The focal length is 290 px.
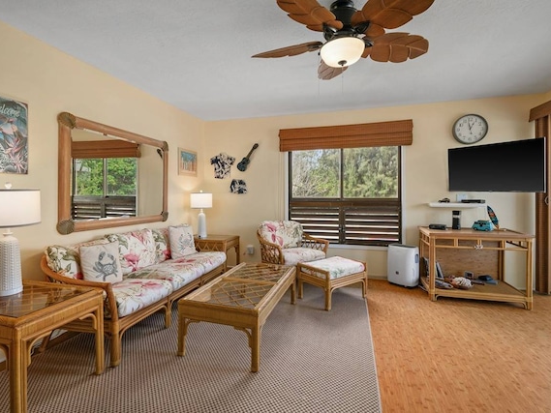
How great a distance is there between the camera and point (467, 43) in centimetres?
239

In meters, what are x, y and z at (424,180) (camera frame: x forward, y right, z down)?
(3.98, 2.07, -0.36)

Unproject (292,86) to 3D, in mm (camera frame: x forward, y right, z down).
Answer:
(3364, 207, -1411)

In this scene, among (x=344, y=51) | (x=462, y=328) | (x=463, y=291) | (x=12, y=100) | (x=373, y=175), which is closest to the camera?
(x=344, y=51)

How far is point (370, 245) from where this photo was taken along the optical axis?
4198 mm

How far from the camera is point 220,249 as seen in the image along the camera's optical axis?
12.8 feet

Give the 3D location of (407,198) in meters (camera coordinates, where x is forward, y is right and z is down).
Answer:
(4.04, 1.86, -0.11)

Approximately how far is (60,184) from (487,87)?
15.2 ft

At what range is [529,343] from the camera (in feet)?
7.76

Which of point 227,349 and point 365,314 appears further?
point 365,314

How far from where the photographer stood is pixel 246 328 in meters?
2.00

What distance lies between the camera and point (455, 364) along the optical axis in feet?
6.88

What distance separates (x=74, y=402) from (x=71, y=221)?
5.06 feet

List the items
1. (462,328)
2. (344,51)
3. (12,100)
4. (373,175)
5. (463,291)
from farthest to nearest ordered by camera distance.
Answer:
(373,175), (463,291), (462,328), (12,100), (344,51)

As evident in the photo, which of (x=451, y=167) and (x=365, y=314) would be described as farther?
(x=451, y=167)

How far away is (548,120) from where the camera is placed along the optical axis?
334 centimetres

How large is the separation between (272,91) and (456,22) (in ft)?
6.40

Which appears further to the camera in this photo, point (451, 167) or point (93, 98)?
point (451, 167)

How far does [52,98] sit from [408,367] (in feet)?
11.7

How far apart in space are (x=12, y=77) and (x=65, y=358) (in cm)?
217

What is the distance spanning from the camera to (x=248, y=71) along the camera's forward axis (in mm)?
2925

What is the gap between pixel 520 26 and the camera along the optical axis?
2.15 meters

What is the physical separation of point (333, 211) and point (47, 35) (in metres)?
3.70
